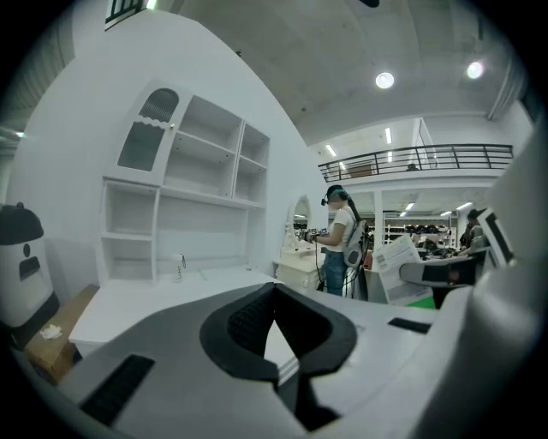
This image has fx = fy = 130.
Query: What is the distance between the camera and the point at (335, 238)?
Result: 1082 mm
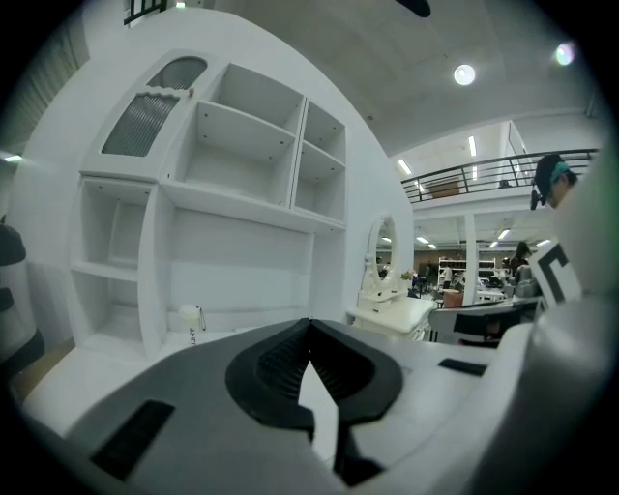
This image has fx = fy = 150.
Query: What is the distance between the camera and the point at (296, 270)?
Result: 802 mm
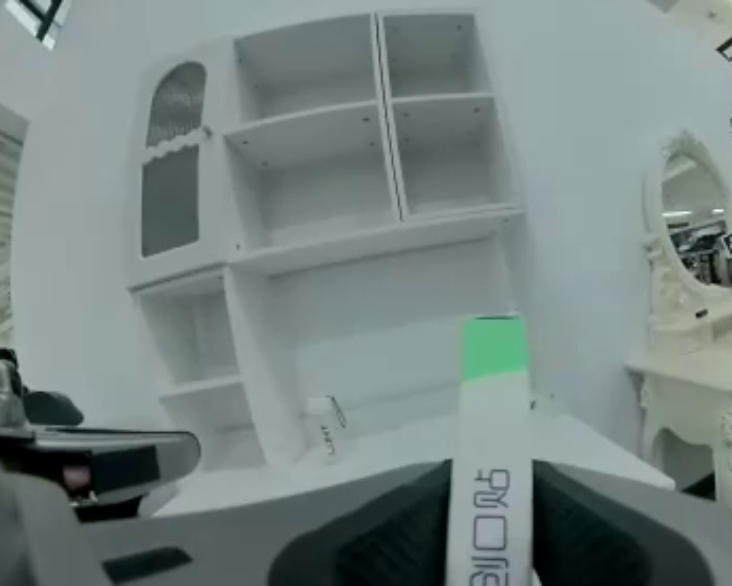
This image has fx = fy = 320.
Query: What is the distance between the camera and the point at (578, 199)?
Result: 891 mm
